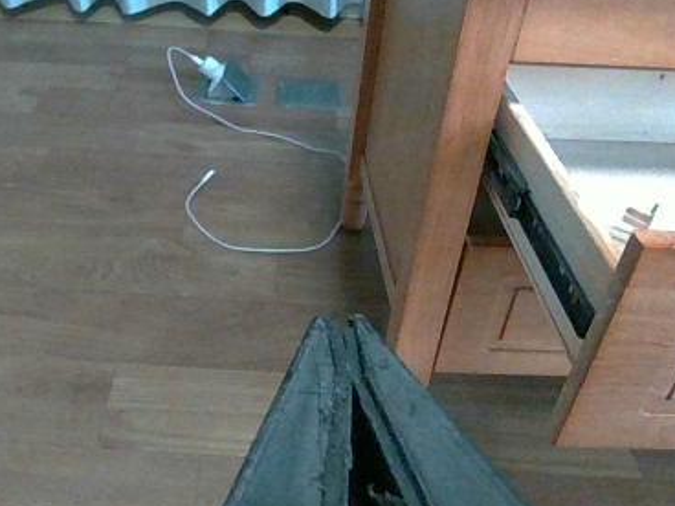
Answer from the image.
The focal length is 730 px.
Query: Could you estimate how far the spot at [516, 149] is from the camera?
Result: 50.1 centimeters
Query: the spot at [406, 396] further than 20 centimeters from cam
Result: nope
Query: Work out how much farther the spot at [430, 263] lies from the camera than the spot at [567, 255] does.
Result: 16.9 centimeters
Query: From where this photo was taken, how far away is the spot at [365, 70]?
Result: 88.0 centimeters
Query: How far back from the lens is the spot at [11, 175]?
Result: 107.8 centimeters
